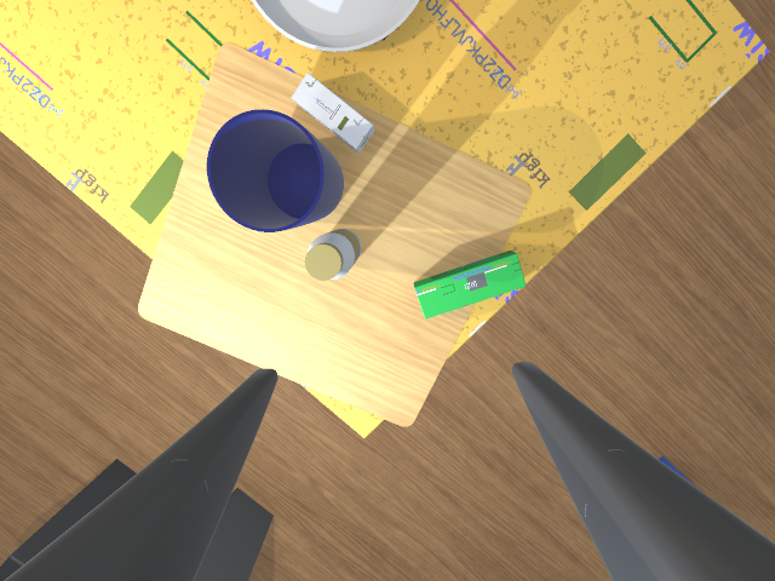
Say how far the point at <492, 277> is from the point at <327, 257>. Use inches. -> 7.2 in
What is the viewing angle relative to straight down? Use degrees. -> 12°
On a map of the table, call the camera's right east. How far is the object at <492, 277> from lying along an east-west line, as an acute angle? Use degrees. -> 19°
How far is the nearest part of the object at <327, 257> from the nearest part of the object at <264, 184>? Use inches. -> 0.6 in
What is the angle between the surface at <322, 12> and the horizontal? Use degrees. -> 0°
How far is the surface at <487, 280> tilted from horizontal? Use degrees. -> 0°
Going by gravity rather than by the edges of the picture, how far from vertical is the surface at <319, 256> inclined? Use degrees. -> 90°
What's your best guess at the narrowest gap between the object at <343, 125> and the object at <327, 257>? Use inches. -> 3.2 in
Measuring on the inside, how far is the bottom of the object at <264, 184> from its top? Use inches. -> 4.9 in
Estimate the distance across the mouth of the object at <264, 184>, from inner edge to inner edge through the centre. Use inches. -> 3.3 in
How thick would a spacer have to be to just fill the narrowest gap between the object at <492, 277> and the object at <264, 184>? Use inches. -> 4.6 in
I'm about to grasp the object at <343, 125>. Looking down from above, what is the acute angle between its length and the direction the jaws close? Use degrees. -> 39°
